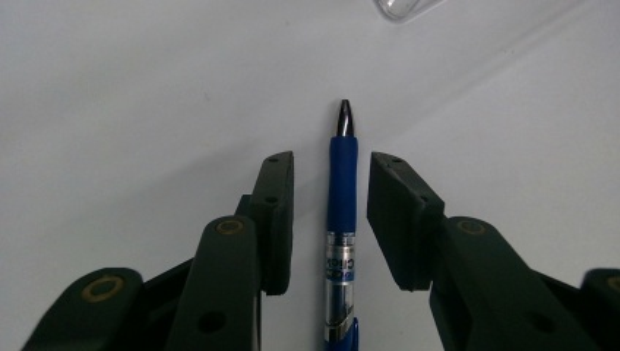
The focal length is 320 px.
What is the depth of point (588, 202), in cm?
15.3
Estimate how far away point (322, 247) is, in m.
0.135
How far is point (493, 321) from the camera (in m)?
0.051
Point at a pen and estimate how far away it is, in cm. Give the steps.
Location: (341, 321)
Edges: (326, 225), (354, 225)
Size in the image = 354 - 326 = 28 px
True size ≈ 1.1 cm
Depth = focal length * true size / size in the image = 320 * 1.1 / 28 = 12.6 cm
